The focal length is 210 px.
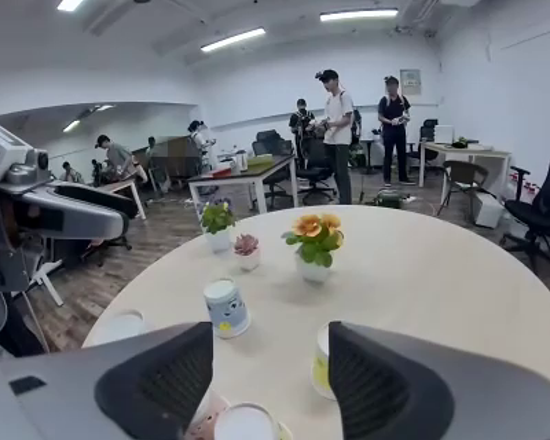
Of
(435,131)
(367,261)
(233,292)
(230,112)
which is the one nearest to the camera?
(233,292)

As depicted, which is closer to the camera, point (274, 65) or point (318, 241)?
point (318, 241)

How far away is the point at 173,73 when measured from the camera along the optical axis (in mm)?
3789

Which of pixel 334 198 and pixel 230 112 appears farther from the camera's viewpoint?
pixel 230 112

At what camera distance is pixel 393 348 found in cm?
6.0

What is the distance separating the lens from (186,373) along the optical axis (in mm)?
70

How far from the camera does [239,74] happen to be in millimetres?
4217

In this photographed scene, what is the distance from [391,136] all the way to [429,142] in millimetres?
626

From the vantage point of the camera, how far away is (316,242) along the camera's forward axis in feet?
1.155

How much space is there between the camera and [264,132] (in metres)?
3.197

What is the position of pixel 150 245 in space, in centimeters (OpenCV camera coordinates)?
(-161.4, 32.8, 244.6)

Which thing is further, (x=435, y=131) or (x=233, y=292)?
(x=435, y=131)

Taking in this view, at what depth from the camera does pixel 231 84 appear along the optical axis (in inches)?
170.86

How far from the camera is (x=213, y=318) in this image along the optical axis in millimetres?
303

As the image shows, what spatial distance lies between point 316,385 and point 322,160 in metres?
3.117

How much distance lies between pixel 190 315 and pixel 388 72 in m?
5.227

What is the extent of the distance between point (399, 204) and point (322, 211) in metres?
2.013

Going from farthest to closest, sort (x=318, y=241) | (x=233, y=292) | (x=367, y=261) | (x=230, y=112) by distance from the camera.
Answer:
(x=230, y=112), (x=367, y=261), (x=318, y=241), (x=233, y=292)

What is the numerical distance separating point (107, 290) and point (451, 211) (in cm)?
391.5

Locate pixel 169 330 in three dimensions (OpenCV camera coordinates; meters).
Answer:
(-0.045, 0.047, 0.077)

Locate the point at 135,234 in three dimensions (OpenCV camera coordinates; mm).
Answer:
(-2168, 220, 2865)

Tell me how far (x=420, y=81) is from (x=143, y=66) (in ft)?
18.318

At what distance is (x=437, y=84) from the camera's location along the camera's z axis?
331.3 cm
